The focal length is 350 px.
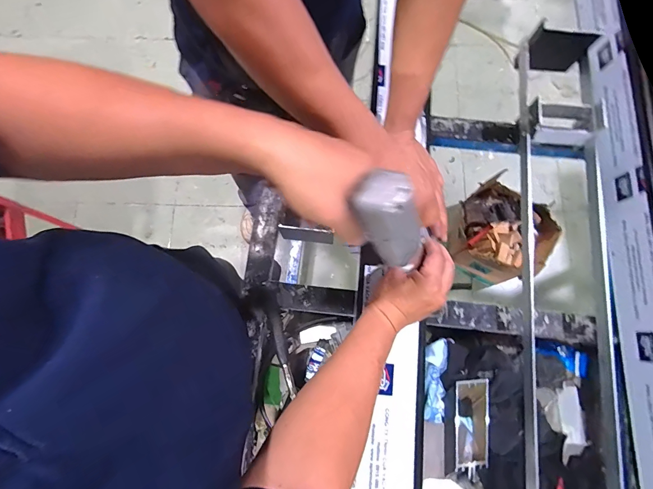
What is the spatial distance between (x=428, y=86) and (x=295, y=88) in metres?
0.240

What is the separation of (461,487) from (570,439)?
8.11 inches

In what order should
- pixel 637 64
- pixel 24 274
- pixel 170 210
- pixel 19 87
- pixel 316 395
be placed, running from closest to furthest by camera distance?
pixel 24 274
pixel 19 87
pixel 316 395
pixel 637 64
pixel 170 210

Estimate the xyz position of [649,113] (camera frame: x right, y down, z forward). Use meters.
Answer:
(0.515, -0.209, 0.561)

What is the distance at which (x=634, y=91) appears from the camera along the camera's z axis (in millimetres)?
576

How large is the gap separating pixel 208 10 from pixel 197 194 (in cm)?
123.7

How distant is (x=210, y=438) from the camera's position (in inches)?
10.30

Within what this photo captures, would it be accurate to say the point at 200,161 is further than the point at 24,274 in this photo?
Yes

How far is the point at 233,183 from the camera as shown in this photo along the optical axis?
1482 millimetres

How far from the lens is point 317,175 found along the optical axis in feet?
0.945

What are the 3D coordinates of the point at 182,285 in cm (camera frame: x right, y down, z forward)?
(-14.2, 4.0, 34.5)

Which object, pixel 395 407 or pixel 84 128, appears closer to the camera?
pixel 84 128

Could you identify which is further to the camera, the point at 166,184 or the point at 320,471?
the point at 166,184

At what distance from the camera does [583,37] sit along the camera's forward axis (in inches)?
23.78

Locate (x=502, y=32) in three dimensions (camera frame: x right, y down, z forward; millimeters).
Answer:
(858, -1030, 1713)

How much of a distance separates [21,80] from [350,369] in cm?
38.4

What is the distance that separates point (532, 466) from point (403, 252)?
41.8 centimetres

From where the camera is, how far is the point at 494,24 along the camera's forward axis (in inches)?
67.65

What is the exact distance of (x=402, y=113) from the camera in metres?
0.506

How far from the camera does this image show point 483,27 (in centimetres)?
172.3

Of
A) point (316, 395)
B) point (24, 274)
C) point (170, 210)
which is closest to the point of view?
point (24, 274)

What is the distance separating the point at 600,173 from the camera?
61.3cm

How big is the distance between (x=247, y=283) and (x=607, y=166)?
644mm
